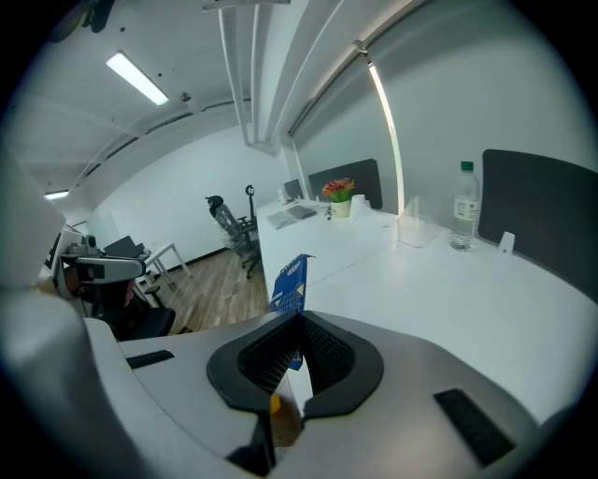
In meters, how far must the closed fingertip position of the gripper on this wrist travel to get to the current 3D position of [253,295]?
1.576

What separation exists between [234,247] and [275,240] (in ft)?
4.104

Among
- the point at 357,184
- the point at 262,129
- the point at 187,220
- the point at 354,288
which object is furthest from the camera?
the point at 187,220

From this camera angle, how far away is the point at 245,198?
2827 millimetres

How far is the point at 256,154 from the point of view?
8.600 feet

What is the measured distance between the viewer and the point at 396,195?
30.60 inches

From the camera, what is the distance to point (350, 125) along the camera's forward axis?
861 millimetres

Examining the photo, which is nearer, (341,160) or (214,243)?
(341,160)

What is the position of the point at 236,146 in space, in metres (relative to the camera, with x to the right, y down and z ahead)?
(-1.276, -1.981, 2.456)

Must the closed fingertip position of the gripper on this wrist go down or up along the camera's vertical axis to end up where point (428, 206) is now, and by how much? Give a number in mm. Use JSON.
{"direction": "up", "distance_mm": 159}

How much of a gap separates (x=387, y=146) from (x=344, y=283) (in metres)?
0.892

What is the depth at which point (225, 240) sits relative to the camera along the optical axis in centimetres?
168.5

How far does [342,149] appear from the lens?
1.081 meters

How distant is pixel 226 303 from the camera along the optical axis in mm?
1461

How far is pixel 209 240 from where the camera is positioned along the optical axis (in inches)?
113.24

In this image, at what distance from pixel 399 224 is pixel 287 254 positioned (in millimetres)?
381

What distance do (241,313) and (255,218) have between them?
4.526 ft

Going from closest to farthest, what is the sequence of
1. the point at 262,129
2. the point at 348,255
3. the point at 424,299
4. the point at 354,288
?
the point at 424,299, the point at 354,288, the point at 348,255, the point at 262,129

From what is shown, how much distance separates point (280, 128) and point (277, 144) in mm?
435

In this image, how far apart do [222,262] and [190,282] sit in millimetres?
712

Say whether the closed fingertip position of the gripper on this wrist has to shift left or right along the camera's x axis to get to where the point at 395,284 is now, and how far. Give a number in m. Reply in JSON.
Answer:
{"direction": "right", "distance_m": 0.207}

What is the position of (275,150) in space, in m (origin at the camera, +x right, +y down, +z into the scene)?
(-0.469, -1.838, 2.508)

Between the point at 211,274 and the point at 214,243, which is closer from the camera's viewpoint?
the point at 211,274

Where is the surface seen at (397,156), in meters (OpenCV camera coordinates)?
(0.577, -0.501, 0.653)

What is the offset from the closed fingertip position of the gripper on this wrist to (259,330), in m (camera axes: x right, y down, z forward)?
(-0.017, 0.000, -0.031)

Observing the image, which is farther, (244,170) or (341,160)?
(244,170)

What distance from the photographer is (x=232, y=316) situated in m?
1.262
